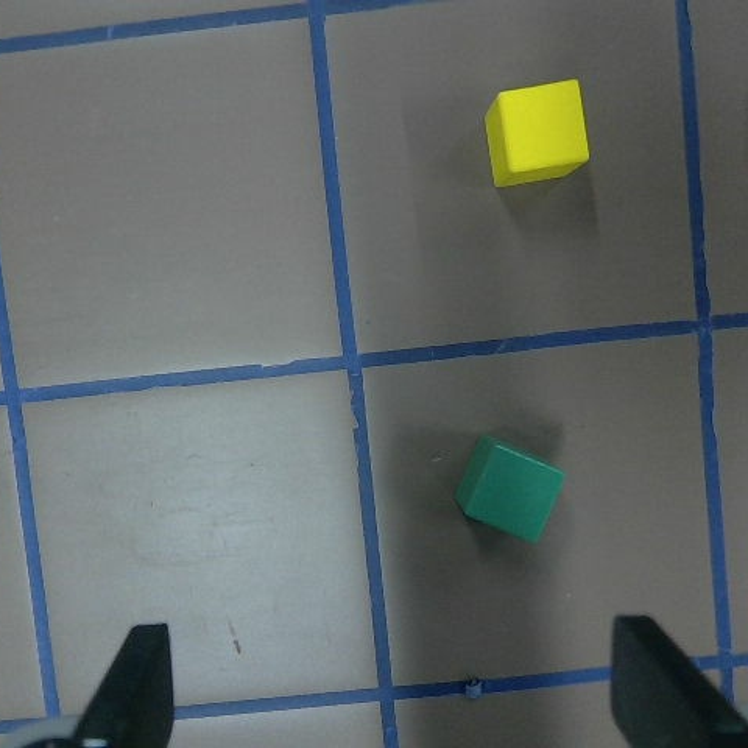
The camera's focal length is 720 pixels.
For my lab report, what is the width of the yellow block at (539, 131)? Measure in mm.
65 mm
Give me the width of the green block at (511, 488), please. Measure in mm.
63 mm
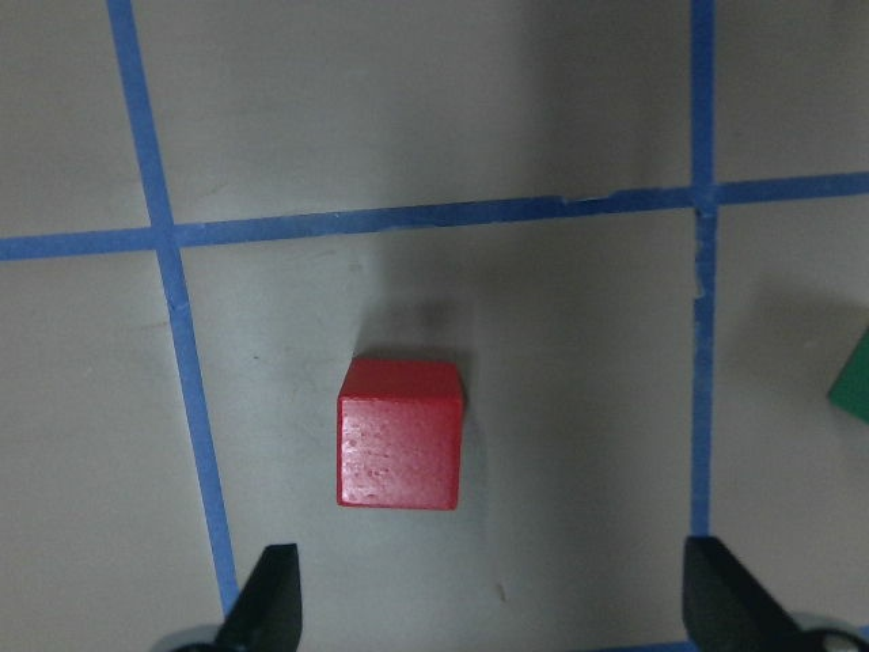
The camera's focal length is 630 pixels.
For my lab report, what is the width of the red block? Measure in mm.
48 mm
